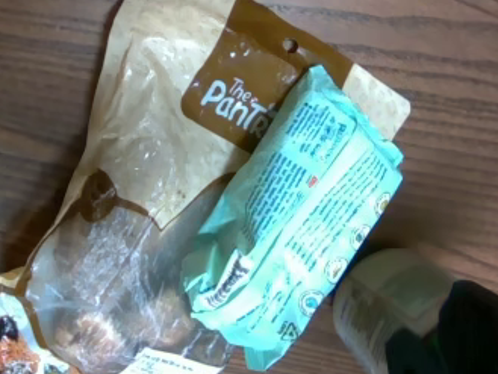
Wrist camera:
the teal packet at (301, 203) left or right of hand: Right
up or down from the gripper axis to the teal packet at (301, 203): Down
